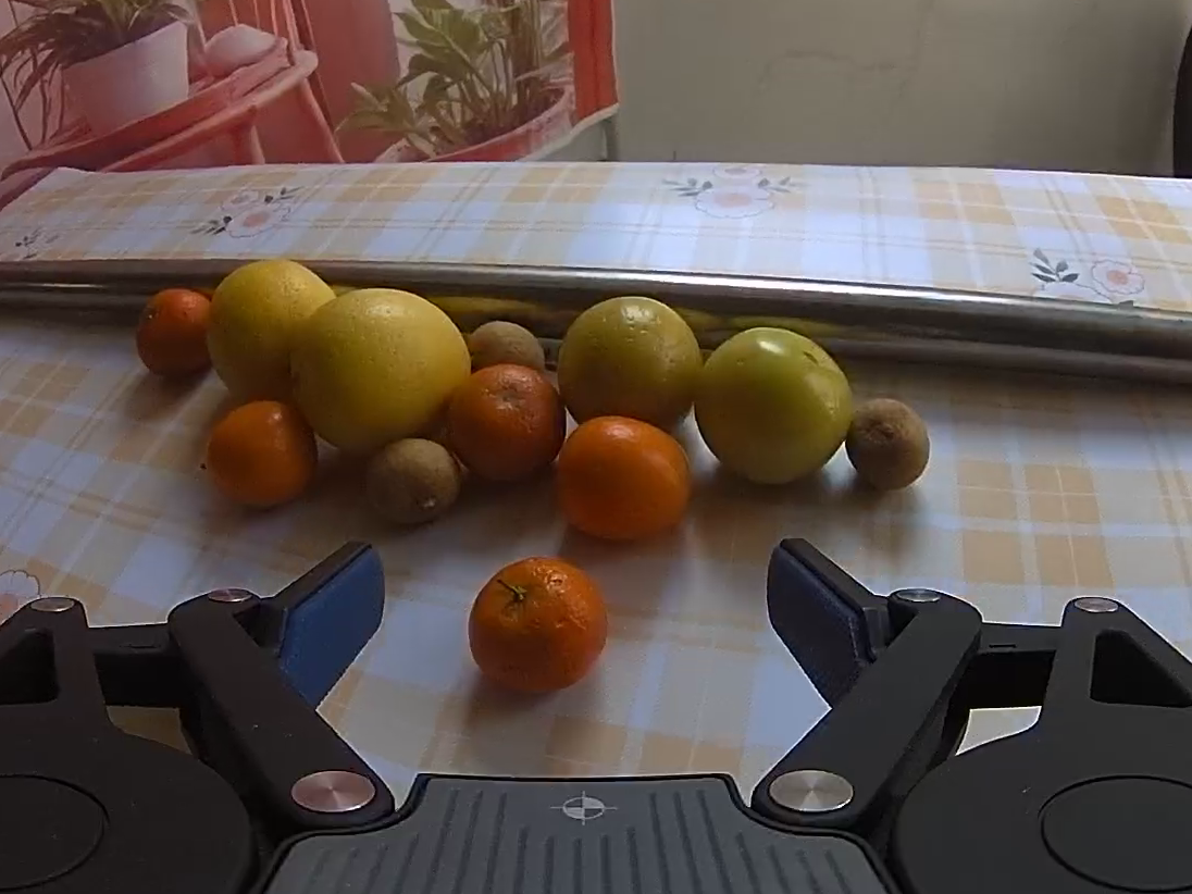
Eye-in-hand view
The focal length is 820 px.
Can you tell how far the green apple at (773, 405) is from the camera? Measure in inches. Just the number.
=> 8.8
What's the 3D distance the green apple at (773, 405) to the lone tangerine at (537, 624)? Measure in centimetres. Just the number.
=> 9.0
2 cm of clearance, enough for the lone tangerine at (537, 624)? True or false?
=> false
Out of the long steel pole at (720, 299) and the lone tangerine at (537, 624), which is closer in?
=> lone tangerine
